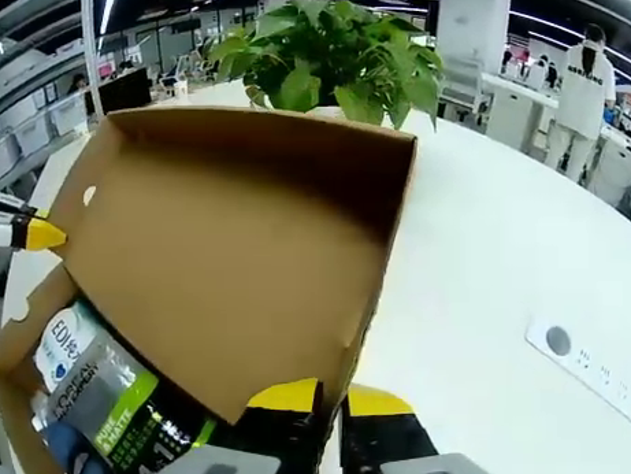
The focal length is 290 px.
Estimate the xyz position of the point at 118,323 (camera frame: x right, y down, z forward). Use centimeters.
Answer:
(-14.0, 5.9, 16.2)

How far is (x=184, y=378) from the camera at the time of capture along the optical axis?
0.452 ft

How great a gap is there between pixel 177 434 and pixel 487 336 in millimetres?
290

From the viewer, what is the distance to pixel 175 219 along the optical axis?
197 millimetres

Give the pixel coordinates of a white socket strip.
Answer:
(594, 377)

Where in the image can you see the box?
[25, 443]

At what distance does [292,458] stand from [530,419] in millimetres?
258

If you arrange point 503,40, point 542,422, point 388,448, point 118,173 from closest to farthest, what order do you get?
point 388,448, point 542,422, point 118,173, point 503,40

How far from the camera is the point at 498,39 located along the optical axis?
333.4cm

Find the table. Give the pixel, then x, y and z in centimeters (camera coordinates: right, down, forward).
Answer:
(535,265), at (31.1, 3.7, 32.2)

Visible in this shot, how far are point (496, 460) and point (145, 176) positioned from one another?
1.312 feet

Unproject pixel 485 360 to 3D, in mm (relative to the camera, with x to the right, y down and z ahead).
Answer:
(164, 120, 227)

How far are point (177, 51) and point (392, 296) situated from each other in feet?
21.731

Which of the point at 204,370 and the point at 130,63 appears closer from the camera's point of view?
the point at 204,370

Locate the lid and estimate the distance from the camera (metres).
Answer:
[233,251], 0.174 metres

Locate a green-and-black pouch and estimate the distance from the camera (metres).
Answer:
(130, 410), 0.139 metres

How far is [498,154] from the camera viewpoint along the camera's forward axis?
62.2 cm

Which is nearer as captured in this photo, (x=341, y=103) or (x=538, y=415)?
(x=538, y=415)

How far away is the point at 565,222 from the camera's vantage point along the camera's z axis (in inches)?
15.87

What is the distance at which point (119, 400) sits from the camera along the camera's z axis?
0.143m

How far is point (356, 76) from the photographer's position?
0.370m

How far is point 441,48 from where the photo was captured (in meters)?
3.878
